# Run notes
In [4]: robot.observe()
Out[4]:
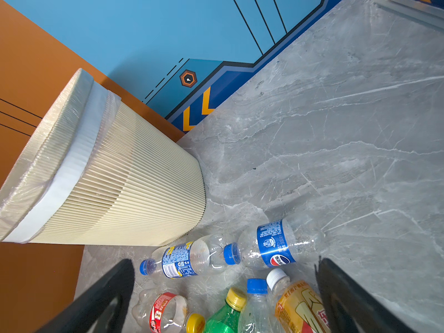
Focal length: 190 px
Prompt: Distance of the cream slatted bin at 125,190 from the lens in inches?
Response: 11.4 inches

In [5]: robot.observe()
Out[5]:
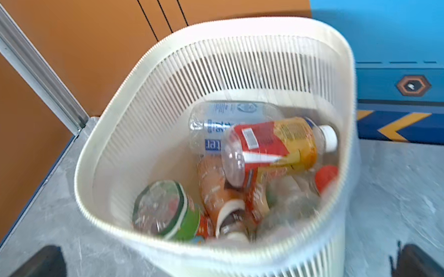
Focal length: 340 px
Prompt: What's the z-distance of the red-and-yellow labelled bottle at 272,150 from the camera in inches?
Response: 15.0 inches

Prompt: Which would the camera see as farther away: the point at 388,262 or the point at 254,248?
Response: the point at 388,262

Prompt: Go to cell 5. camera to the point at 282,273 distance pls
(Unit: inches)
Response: 10.7 inches

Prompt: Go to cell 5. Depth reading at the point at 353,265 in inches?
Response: 19.5 inches

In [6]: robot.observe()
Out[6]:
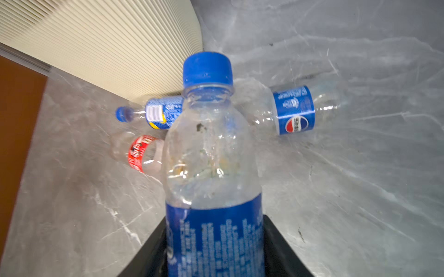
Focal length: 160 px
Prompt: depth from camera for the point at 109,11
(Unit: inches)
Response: 6.4 inches

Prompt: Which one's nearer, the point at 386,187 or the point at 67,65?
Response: the point at 386,187

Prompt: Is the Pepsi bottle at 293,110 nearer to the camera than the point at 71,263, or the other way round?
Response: the Pepsi bottle at 293,110

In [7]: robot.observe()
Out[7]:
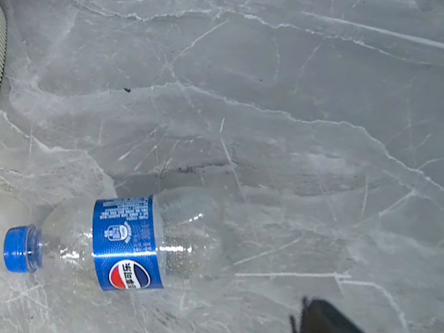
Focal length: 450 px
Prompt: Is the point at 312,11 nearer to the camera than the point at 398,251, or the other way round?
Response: the point at 398,251

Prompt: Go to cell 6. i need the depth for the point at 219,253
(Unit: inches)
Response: 2.4 inches

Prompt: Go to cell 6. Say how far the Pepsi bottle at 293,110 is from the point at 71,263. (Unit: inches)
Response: 19.9 inches

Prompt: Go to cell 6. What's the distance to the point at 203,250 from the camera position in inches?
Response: 2.5 inches

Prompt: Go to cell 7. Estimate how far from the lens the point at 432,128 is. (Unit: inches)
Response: 15.4 inches

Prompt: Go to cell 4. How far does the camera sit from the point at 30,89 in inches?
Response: 17.0 inches

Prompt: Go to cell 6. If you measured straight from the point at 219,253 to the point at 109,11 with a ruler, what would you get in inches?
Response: 8.8 inches

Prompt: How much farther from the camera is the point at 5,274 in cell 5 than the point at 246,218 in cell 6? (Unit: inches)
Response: 23.4 inches

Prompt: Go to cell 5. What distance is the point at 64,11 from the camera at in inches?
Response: 23.4 inches

